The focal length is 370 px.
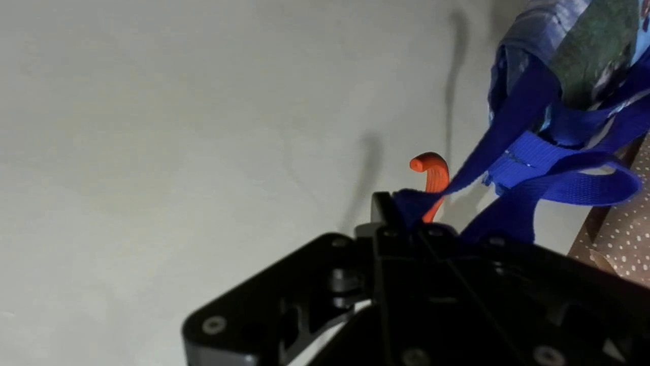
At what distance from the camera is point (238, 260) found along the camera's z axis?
63.0 cm

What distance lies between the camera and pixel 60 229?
55.3 cm

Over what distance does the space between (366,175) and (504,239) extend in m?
0.649

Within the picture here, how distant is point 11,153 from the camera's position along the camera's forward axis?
1.832ft

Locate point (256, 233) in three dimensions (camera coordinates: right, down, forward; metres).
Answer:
(-0.125, 0.087, 0.654)

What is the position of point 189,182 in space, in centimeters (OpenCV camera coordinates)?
(-23.7, -0.3, 63.9)

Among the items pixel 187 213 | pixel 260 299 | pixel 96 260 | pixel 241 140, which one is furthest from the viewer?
pixel 241 140

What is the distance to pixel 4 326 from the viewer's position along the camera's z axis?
500 millimetres

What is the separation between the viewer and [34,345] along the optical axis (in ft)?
1.658

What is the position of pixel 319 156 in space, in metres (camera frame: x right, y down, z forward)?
(-0.017, -0.055, 0.742)

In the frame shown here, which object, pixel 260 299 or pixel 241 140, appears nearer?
pixel 260 299

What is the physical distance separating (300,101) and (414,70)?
1.027ft

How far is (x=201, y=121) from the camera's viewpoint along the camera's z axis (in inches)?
26.67

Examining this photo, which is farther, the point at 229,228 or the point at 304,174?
the point at 304,174

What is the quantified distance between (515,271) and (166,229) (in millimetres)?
588

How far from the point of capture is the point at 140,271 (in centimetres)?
57.4

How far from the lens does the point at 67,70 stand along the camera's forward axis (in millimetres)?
620

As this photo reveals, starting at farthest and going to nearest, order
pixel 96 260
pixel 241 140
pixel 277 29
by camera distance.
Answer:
pixel 277 29 → pixel 241 140 → pixel 96 260

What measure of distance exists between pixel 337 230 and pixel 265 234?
0.456ft

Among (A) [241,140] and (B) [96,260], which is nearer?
(B) [96,260]

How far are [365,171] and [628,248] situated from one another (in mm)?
468

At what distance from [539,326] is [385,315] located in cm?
3.1

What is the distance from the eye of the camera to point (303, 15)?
32.61 inches
